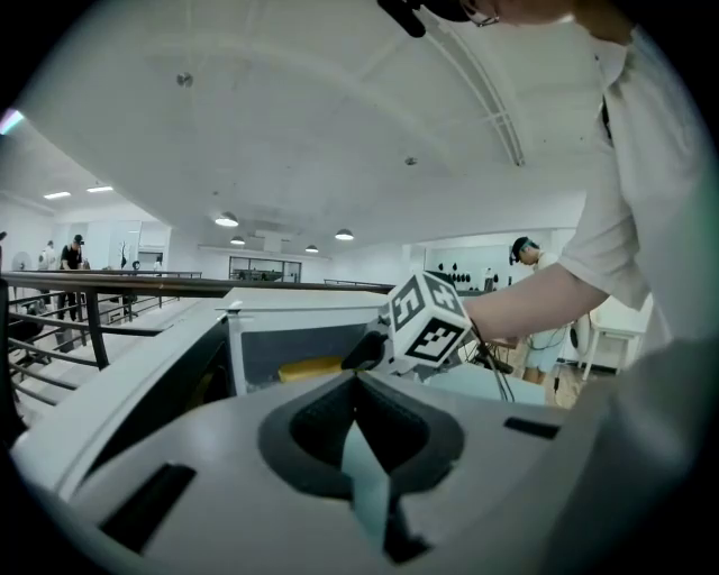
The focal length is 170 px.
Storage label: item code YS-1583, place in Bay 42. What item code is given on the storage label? YS-1583
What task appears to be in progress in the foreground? Operating a hand-held gripper device
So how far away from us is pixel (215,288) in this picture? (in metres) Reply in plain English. The depth is 0.56 m.
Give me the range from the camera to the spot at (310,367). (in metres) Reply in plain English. 0.37 m.
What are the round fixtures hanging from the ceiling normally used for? Lighting the room
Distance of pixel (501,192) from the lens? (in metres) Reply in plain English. I'd estimate 2.58 m.
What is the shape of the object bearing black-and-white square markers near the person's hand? A cube
